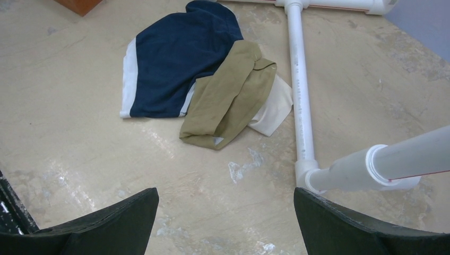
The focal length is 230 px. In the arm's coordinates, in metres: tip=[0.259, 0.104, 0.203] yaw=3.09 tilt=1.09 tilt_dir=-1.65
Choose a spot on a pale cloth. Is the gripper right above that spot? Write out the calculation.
Pale cloth: pixel (273, 108)
Spot straight below the gripper: (217, 202)
Gap right in the image ≈ 0.092 m
Gap up in the image ≈ 0.152 m
Image right, in the arm's axes = (cos(yaw), sin(yaw)) = (cos(3.09), sin(3.09)) = (-0.999, 0.052)
Image up, in the arm's axes = (-sin(yaw), cos(yaw)) = (-0.052, -0.999)
Move = gap right × image right + gap up × image up = 0.092 × (-0.999, 0.052) + 0.152 × (-0.052, -0.999) = (-0.100, -0.147) m
Goal = tip + move = (0.259, 0.104) + (-0.100, -0.147) = (0.159, -0.043) m
Length of the move = √((-0.100)² + (-0.147)²) = 0.178 m
Lined up (within 0.02 m)? 0.178 ≥ 0.02, so no
